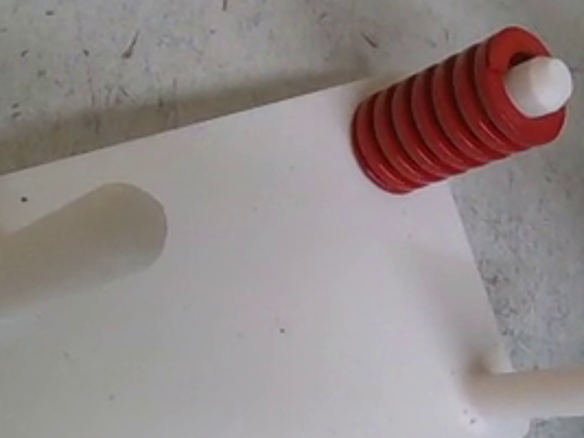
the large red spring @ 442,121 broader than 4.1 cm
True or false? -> False
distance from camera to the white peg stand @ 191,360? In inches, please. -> 7.6 in
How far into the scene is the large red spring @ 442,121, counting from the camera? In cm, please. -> 21.3 cm
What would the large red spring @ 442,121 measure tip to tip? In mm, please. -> 61 mm
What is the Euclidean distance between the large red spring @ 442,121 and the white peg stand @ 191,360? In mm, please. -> 84 mm
